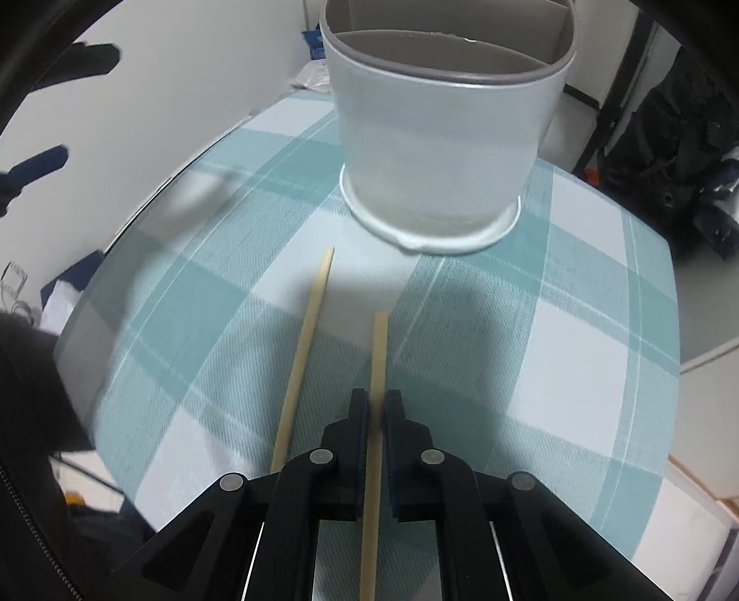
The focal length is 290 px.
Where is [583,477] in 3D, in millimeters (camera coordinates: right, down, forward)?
(114, 91, 102)

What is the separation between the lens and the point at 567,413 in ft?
0.38

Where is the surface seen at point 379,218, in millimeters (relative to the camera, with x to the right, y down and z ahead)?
(5, -44, 153)

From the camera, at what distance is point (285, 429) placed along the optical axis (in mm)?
116

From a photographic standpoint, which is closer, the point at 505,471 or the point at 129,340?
the point at 505,471

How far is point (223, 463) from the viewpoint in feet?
0.36

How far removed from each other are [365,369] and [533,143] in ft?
0.43

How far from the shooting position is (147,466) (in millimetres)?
102

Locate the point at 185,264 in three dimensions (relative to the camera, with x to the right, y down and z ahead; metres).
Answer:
(-0.122, -0.026, 0.165)

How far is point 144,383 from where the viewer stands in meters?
0.13

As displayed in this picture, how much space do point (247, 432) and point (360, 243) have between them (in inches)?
4.58

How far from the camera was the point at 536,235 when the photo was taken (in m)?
0.17

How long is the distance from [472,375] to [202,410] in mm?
134

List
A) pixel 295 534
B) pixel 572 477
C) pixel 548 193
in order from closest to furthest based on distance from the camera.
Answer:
pixel 295 534 < pixel 572 477 < pixel 548 193

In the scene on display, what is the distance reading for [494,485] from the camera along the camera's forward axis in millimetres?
63

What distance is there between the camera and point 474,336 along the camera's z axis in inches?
5.38

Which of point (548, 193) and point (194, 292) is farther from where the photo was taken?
point (548, 193)

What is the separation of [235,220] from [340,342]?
4.60 inches

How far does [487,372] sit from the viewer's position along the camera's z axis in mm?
128

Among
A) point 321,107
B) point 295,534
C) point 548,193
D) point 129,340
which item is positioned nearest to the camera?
point 295,534

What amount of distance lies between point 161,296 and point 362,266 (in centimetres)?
13.1

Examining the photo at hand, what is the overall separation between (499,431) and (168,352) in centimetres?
17.9
